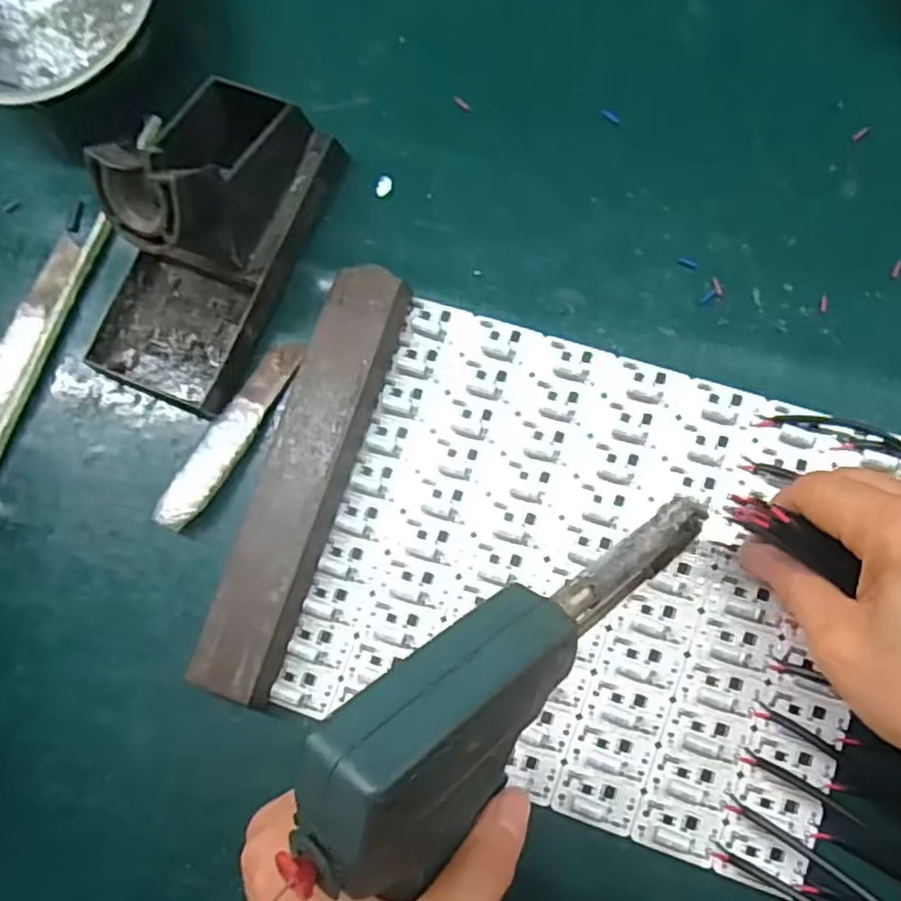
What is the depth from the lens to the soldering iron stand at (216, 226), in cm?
31.7
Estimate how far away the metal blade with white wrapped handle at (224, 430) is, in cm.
32.9
